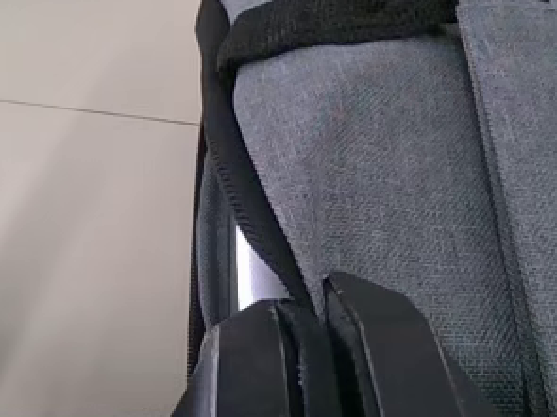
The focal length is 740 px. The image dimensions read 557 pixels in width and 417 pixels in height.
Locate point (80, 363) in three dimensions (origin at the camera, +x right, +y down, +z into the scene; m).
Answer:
(-0.068, 0.053, 0.249)

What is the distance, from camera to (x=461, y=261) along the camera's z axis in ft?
0.363

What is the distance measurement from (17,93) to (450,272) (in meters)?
0.283

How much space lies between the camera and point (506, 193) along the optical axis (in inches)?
4.22

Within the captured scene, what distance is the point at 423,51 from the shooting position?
140 mm

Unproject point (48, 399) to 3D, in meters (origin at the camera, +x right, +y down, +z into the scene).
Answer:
(-0.077, 0.064, 0.241)

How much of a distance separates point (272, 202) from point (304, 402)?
0.053 meters

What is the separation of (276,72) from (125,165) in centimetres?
17.8

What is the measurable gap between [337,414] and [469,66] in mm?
78

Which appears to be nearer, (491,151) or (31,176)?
(491,151)

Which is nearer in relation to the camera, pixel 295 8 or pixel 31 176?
pixel 295 8

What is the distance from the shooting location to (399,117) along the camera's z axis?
0.129m

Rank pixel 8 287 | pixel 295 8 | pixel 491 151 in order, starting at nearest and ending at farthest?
pixel 491 151, pixel 295 8, pixel 8 287

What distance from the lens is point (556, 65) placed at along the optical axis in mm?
127

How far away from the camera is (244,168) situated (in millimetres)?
128

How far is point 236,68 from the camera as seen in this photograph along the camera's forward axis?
0.145m

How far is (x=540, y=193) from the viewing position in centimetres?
10.6

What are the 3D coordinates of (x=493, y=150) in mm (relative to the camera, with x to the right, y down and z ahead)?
(32, -9, 114)

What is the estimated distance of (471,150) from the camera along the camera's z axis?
123 mm

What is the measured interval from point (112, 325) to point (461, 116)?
0.547ft

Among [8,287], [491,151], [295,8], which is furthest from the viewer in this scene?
[8,287]

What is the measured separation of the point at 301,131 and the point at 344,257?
0.026 m
